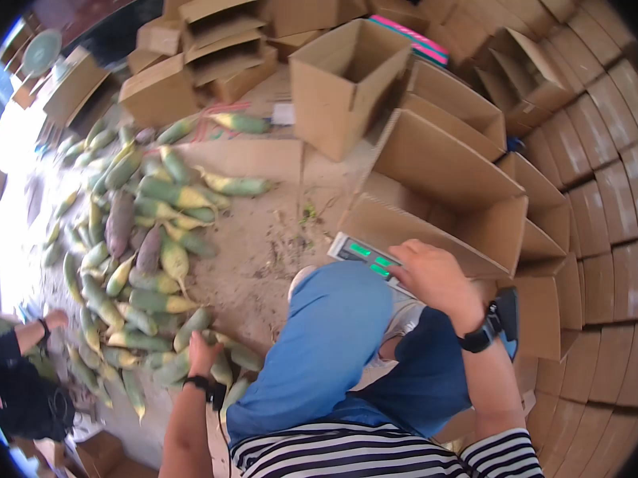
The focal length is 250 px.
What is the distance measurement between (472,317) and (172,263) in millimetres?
709

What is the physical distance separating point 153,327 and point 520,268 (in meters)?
1.084

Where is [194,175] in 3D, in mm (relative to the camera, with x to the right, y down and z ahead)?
(-395, -202, 691)

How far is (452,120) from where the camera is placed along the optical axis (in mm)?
516

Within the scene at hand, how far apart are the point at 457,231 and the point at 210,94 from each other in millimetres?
1043

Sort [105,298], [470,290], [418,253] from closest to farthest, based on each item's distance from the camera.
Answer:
1. [470,290]
2. [418,253]
3. [105,298]

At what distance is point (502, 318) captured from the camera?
0.236 meters

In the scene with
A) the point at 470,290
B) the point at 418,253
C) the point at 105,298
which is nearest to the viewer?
the point at 470,290

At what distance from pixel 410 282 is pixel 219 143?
28.01 inches

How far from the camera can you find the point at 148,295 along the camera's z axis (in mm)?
548

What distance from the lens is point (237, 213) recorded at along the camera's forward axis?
72.2 cm

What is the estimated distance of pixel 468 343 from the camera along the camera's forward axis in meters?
0.253

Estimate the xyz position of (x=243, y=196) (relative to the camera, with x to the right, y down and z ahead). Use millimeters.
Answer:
(-232, -133, 724)

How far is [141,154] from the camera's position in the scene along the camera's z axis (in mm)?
664

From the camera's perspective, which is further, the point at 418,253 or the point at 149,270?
the point at 149,270

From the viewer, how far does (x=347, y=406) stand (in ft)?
1.149

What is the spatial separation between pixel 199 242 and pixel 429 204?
0.673 metres

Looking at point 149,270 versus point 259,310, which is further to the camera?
point 259,310

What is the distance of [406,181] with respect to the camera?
0.631 metres

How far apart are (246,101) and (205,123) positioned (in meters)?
0.182

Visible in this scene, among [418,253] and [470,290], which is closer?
[470,290]

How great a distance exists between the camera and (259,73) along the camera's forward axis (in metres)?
0.775

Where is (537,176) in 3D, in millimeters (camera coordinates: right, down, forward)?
(730, -213, 558)
